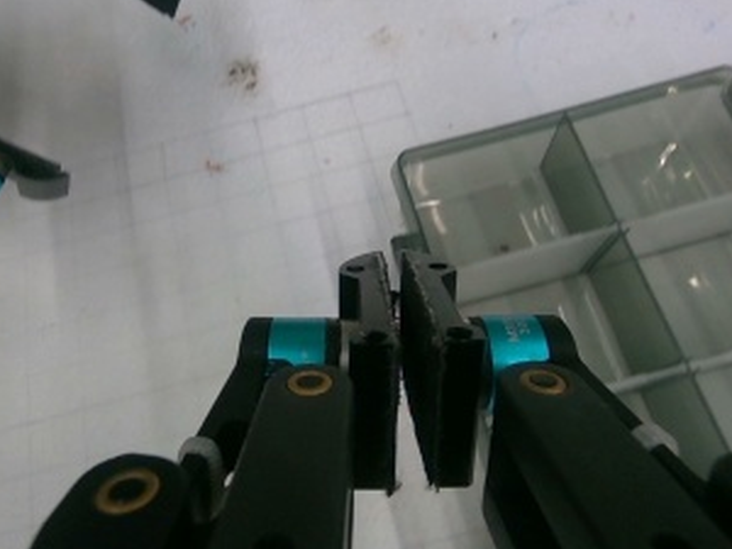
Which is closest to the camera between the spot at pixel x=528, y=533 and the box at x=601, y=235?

The spot at pixel x=528, y=533

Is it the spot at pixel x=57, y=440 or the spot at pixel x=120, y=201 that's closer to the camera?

The spot at pixel x=57, y=440

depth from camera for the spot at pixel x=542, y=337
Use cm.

8.1 centimeters

